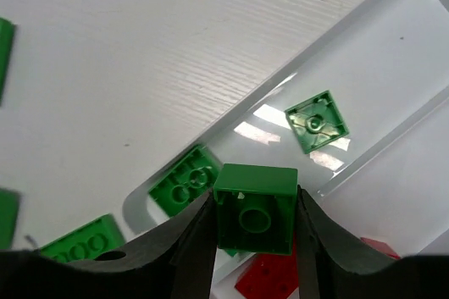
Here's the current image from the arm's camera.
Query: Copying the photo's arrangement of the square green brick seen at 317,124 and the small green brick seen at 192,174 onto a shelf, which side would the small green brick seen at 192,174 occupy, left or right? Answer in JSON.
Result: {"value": "left"}
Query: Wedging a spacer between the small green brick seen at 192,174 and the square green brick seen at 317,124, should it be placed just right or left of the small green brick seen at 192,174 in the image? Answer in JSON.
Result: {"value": "right"}
